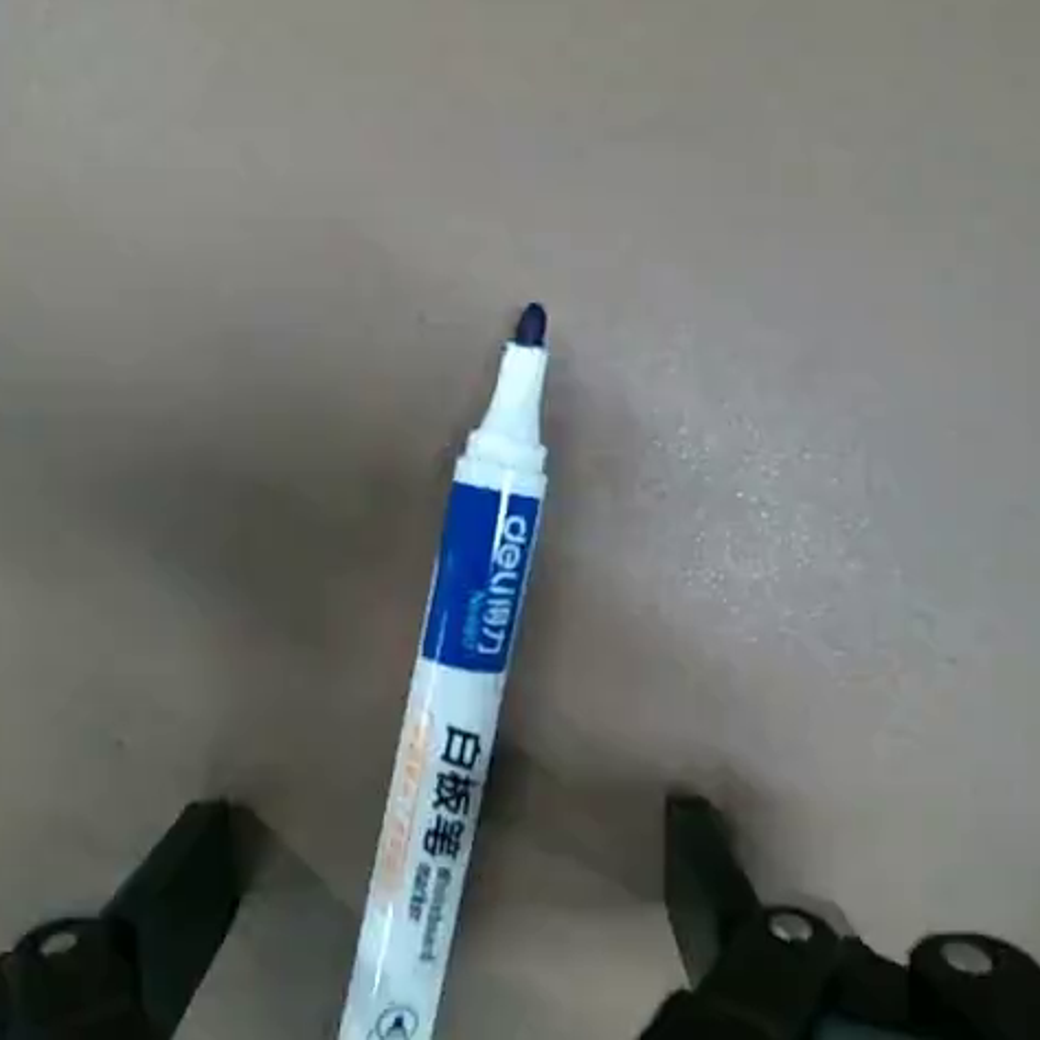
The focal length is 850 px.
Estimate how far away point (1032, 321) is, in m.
0.141
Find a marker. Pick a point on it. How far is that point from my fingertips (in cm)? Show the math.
Where the fingertips would meet: at (456, 815), depth ≈ 15.6 cm
Marker: at (496, 481), depth ≈ 13.1 cm
Forward = object depth − fingertip depth = 13.1 − 15.6 = -2.5 cm
Right of the fingertips ≈ 0.8 cm
Down from the fingertips ≈ -6.0 cm
Distance = √(forward² + right² + down²) = √((-2.5)² + 0.8² + (-6.0)²) = 6.5 cm
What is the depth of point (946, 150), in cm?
14.0
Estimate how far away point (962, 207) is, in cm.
14.0
